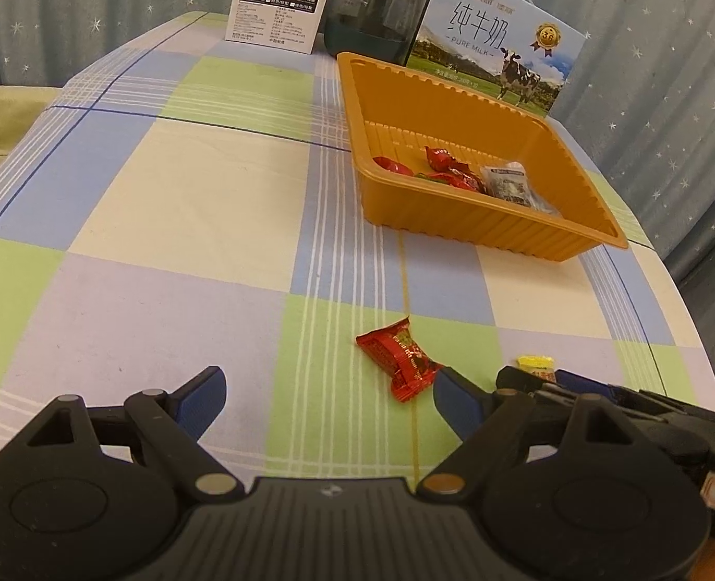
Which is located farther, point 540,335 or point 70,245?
point 540,335

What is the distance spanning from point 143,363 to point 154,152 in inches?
7.33

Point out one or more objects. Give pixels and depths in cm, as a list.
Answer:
- milk carton box (497, 47): 49.1 cm
- white product box (283, 0): 42.6 cm
- orange plastic tray (465, 229): 29.7 cm
- red candy (398, 360): 20.4 cm
- grey snack packet (510, 183): 33.7 cm
- yellow candy (536, 362): 24.7 cm

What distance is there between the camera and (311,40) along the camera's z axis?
1.581ft

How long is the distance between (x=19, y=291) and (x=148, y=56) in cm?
36.4

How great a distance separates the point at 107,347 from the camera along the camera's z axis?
0.17 metres

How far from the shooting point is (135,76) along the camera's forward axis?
331 mm

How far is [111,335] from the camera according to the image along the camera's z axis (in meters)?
0.18

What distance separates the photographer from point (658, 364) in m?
0.31

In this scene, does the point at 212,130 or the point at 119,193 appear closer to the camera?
the point at 119,193

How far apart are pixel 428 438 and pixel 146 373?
15.3 centimetres

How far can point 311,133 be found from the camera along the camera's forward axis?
348 millimetres

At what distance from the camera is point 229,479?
2.40 inches

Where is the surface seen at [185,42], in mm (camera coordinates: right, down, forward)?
(-235, -347, 424)

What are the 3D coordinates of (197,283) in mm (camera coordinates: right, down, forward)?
(-93, -4, 214)

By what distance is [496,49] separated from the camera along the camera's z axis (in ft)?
1.62

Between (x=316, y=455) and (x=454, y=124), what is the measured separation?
0.37 m
